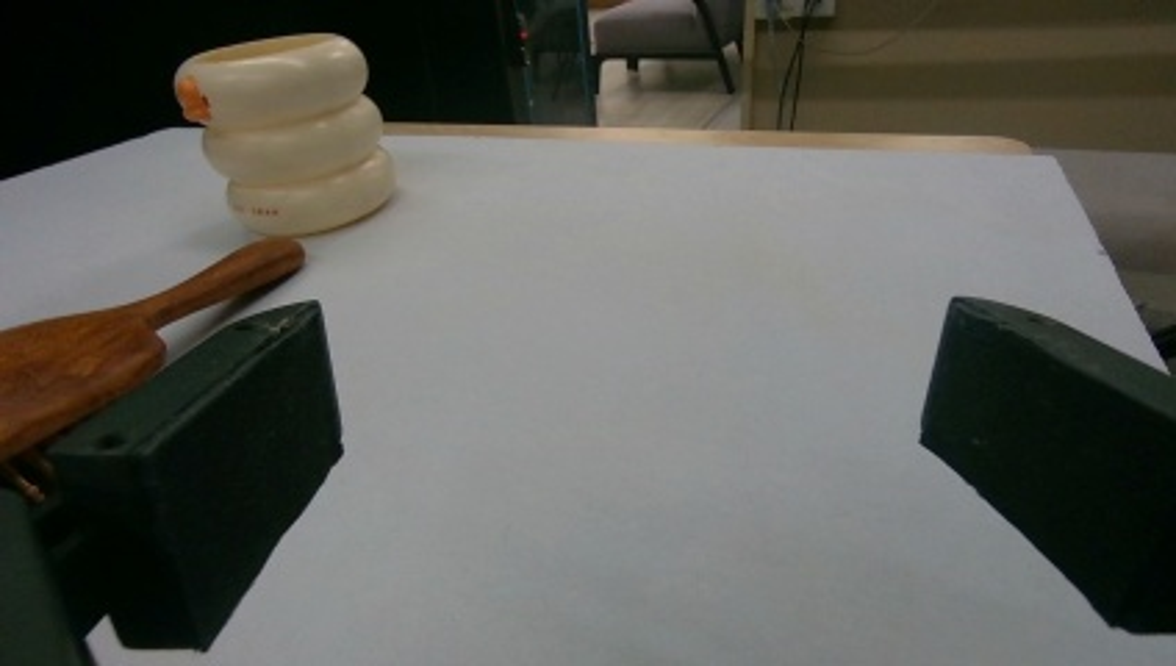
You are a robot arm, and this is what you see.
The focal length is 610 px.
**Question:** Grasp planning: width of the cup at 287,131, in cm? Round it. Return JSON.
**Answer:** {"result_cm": 10}

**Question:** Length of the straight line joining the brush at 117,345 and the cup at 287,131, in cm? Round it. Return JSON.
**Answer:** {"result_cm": 16}

